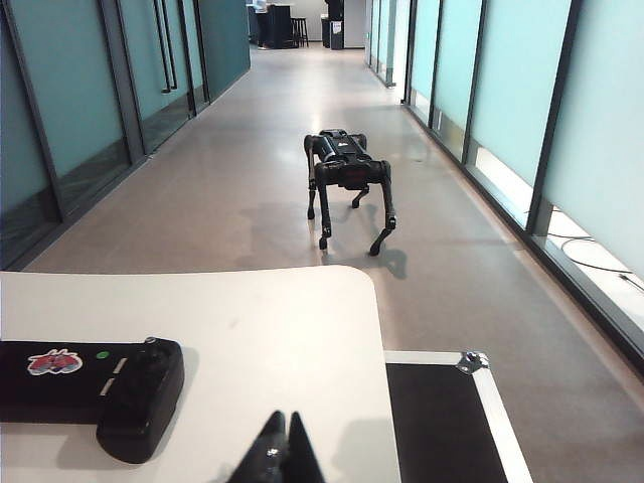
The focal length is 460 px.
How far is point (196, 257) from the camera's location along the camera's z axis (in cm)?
205.4

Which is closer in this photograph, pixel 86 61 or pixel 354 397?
pixel 354 397

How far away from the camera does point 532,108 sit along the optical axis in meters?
2.102

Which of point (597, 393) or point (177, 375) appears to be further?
point (597, 393)

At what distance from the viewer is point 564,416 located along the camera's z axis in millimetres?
1262

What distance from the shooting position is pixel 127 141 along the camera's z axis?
302.6cm

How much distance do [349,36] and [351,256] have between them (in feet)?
18.732

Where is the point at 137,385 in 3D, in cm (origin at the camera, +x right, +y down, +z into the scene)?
(-15.1, 11.5, 36.4)

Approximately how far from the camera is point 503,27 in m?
2.391

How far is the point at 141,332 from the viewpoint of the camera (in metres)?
0.483

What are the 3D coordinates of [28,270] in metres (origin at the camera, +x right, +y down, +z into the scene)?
(-1.271, 0.128, 1.953)

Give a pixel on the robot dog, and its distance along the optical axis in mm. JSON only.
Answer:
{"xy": [348, 187], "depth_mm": 1879}

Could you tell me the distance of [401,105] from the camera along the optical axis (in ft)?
16.297

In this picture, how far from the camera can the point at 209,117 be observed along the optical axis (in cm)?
454.1

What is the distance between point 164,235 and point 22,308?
1.779m

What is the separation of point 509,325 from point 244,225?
1.349 metres

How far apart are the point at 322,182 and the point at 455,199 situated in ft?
3.624

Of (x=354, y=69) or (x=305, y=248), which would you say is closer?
(x=305, y=248)
